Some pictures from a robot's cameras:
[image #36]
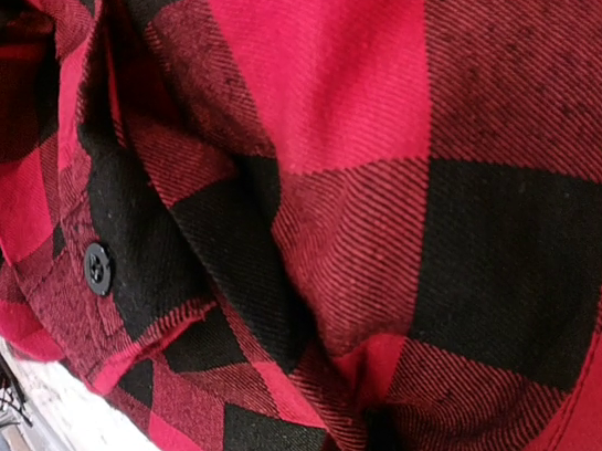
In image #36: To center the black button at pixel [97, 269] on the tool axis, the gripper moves 6 cm to the left and 5 cm up.
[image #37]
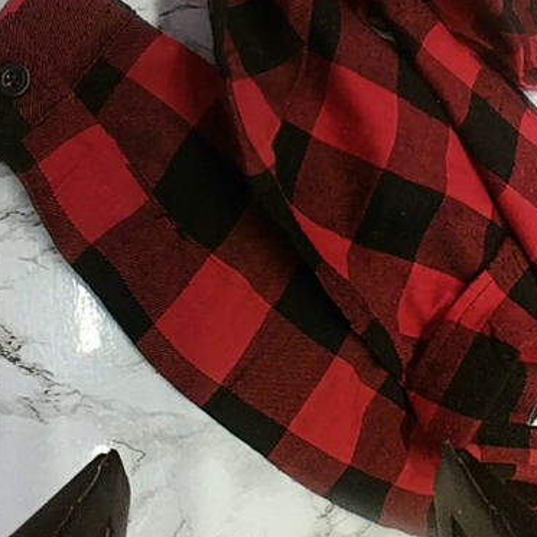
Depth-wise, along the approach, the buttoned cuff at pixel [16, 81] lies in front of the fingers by 9 cm.
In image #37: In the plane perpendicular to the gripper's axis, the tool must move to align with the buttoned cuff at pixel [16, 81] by 9 cm to the left and 7 cm up.
